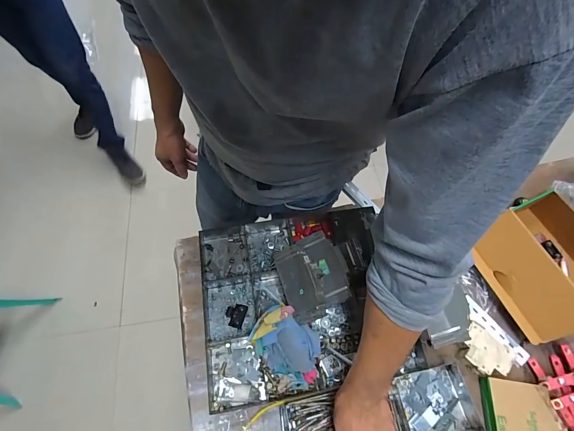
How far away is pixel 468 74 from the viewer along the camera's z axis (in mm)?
166

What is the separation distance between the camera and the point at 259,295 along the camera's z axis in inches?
22.87

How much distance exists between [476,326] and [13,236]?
2.05 metres

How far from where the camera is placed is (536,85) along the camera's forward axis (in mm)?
160

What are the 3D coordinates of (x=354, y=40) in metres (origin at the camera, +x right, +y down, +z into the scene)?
(0.043, -0.111, 0.195)

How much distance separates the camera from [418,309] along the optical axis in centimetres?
33.5

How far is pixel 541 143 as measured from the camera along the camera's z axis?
0.21 metres

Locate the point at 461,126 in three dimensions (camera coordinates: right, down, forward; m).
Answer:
(0.112, -0.057, 0.196)

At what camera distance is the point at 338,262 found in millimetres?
532

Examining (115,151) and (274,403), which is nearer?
(274,403)

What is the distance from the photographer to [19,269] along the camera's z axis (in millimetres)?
1533

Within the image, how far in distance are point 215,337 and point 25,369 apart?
1008 millimetres

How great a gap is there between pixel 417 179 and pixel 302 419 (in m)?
0.44

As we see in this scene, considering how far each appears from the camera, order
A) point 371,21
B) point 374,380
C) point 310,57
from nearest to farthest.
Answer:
1. point 371,21
2. point 310,57
3. point 374,380

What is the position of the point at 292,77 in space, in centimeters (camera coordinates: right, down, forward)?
(0.4, -10.7, 23.9)

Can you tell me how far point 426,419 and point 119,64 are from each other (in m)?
2.46

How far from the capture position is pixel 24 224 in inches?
65.83

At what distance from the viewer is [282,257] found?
53.6cm

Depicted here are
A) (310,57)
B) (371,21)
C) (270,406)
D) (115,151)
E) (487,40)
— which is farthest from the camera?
(115,151)

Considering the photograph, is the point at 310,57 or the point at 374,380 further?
the point at 374,380

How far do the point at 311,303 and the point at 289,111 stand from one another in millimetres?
323

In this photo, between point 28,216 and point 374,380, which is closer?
point 374,380

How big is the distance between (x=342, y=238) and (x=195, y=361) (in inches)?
13.65
